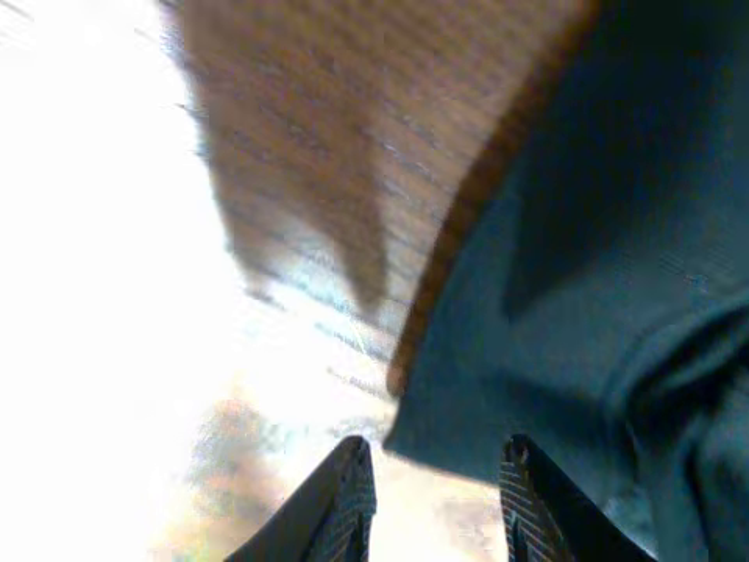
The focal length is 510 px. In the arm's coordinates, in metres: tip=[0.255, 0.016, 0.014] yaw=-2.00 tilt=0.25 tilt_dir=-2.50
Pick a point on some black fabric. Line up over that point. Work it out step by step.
Black fabric: at (681, 320)
Where the gripper would land: (408, 359)
Offset right in the picture ≈ 0.068 m
Offset up in the picture ≈ 0.005 m
Picture right, in the arm's axes = (cos(yaw), sin(yaw)) = (cos(-2.00), sin(-2.00)) = (-0.416, -0.909)
Picture up, in the arm's axes = (-sin(yaw), cos(yaw)) = (0.909, -0.416)
Move = offset right * picture right + offset up * picture up = 0.068 * (-0.416, -0.909) + 0.005 * (0.909, -0.416) = (-0.024, -0.064) m
Goal = tip + move = (0.255, 0.016) + (-0.024, -0.064) = (0.231, -0.048) m
Length of the move = sqrt((-0.024)^2 + (-0.064)^2) = 0.068 m
Lined up before moving (within 0.02 m)? 0.068 >= 0.02, so no
